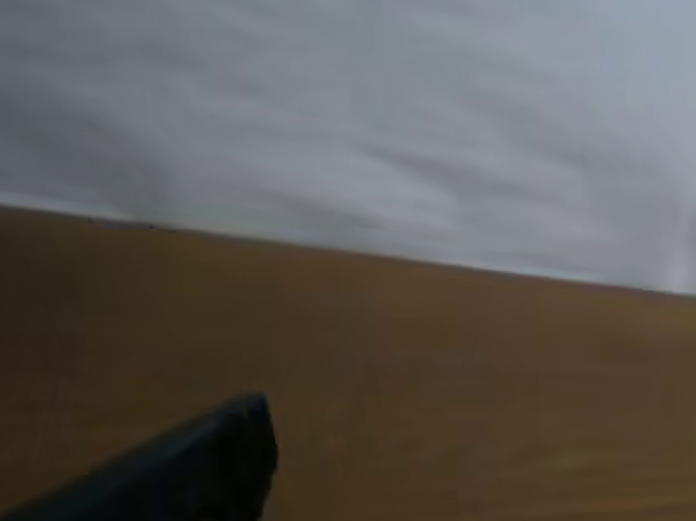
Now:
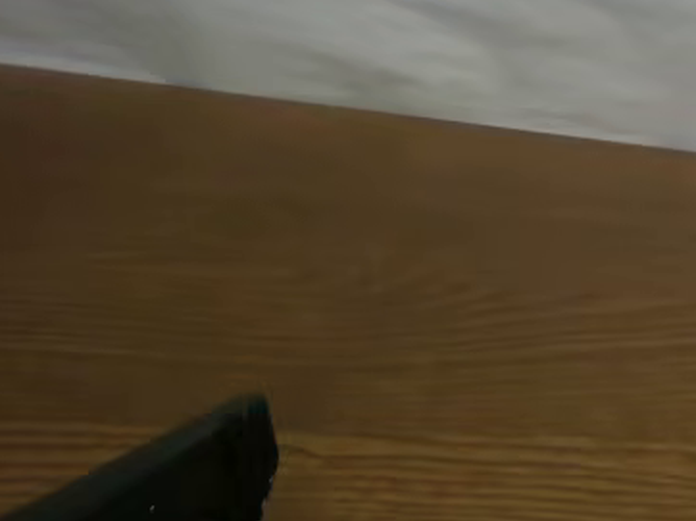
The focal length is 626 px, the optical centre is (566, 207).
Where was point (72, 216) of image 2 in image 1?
[29, 370]
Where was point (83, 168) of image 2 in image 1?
[45, 315]
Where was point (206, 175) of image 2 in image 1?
[169, 322]
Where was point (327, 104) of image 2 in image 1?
[293, 242]
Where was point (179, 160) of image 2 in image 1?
[143, 305]
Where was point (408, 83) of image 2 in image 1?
[373, 224]
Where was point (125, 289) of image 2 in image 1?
[77, 452]
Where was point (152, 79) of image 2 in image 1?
[123, 217]
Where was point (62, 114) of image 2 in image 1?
[29, 255]
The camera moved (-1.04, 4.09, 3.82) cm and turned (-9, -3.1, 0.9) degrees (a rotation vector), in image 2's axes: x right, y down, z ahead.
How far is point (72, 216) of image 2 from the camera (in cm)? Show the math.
Match in image 1: (29, 370)
Lens distortion: too large to triangulate
Depth by eye: about 39.8 cm
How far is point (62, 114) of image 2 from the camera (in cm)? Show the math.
Match in image 1: (29, 255)
Lens distortion: too large to triangulate
Depth by eye: about 51.0 cm
